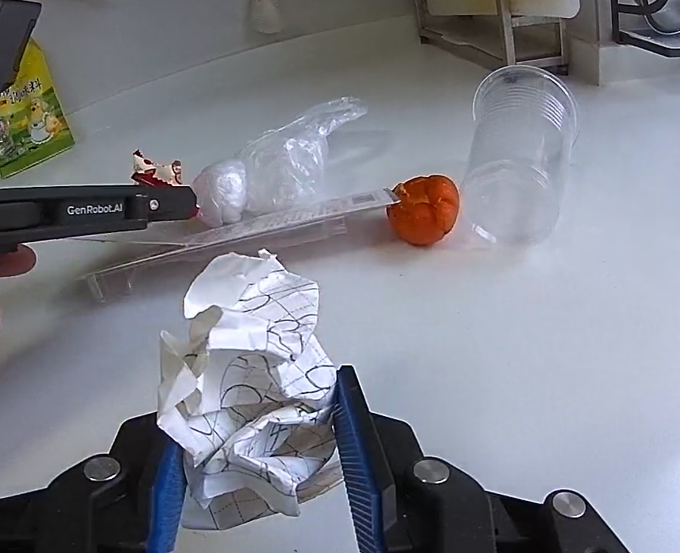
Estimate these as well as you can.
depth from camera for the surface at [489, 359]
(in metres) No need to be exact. 0.18 m.
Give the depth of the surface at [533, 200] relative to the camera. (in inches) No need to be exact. 8 in.
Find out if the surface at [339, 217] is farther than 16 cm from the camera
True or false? True.
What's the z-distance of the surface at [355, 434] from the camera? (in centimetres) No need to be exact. 9 cm.
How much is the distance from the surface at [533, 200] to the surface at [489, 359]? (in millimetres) 79 mm.
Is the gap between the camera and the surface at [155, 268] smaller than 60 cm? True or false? True.
